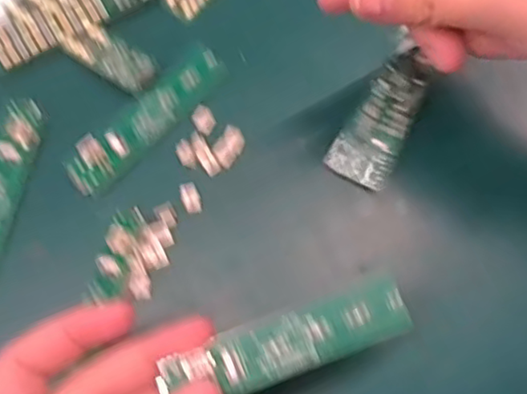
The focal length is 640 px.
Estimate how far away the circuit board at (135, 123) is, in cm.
28.3
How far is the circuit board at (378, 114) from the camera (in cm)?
28.3
